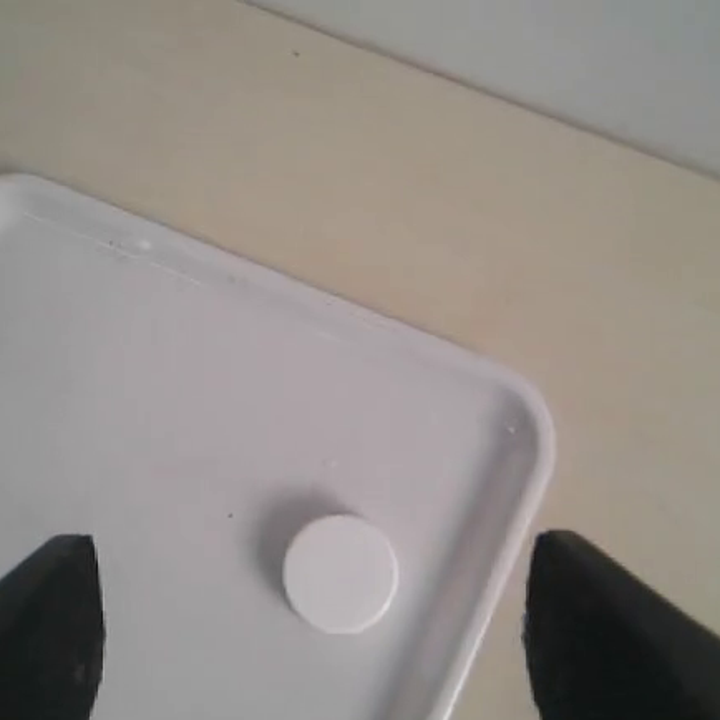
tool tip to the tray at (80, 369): 225 millimeters
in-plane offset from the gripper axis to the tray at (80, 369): left by 89 millimeters, then down by 41 millimeters
